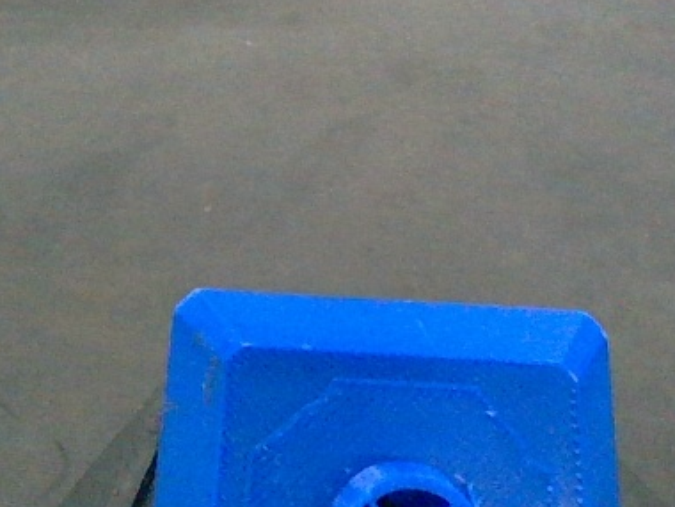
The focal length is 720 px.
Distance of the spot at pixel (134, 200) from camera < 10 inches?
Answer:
No.
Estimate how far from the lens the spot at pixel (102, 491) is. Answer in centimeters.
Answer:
7.2
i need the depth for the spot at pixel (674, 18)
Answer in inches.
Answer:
40.9
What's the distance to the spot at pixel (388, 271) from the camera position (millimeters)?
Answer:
551
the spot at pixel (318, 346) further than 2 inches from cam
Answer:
Yes.
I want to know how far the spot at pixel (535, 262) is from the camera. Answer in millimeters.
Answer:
564
